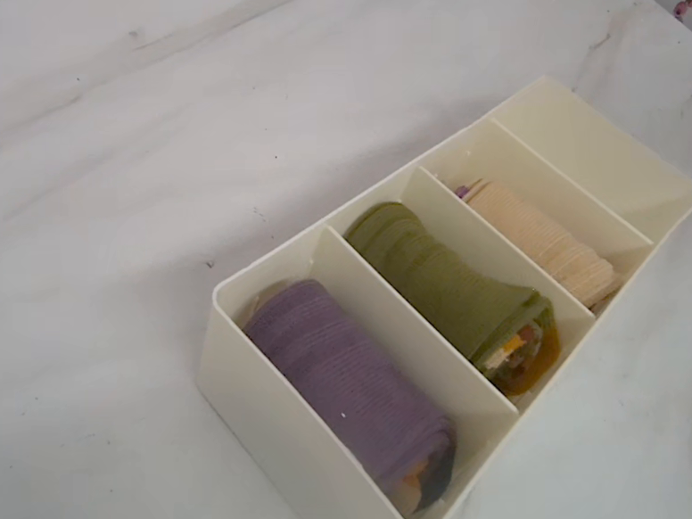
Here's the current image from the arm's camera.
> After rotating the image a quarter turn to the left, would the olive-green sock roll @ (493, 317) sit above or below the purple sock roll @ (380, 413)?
Above
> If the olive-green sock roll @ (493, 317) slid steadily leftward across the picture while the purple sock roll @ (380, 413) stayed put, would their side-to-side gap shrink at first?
Yes
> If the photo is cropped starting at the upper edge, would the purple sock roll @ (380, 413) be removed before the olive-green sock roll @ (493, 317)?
No
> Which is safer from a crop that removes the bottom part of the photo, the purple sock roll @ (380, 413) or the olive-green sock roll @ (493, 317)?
The olive-green sock roll
